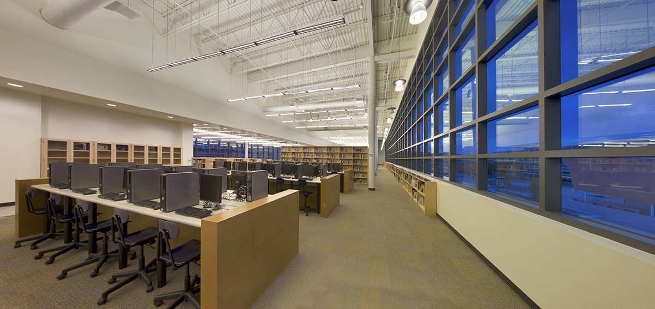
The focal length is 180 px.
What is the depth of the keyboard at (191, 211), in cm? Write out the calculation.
Edges: (177, 209), (210, 215)
Physical size ≈ 35.2 cm
Size in the image = √((210 - 177)² + (215 - 209)²) = 34 px
Distance from the camera = focal length · physical size / size in the image = 180 · 35.2 / 34 = 186.4 cm
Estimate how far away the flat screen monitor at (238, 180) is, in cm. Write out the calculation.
Edges: (236, 170), (236, 190)
Physical size ≈ 29.6 cm
Size in the image = 190 - 170 = 20 px
Distance from the camera = focal length · physical size / size in the image = 180 · 29.6 / 20 = 266.4 cm
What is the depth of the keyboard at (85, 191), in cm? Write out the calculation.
Edges: (72, 191), (97, 191)
Physical size ≈ 38.1 cm
Size in the image = 97 - 72 = 25 px
Distance from the camera = focal length · physical size / size in the image = 180 · 38.1 / 25 = 274.3 cm
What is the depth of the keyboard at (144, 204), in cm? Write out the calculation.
Edges: (132, 202), (160, 208)
Physical size ≈ 34.7 cm
Size in the image = √((160 - 132)² + (208 - 202)²) = 29 px
Distance from the camera = focal length · physical size / size in the image = 180 · 34.7 / 29 = 215.4 cm
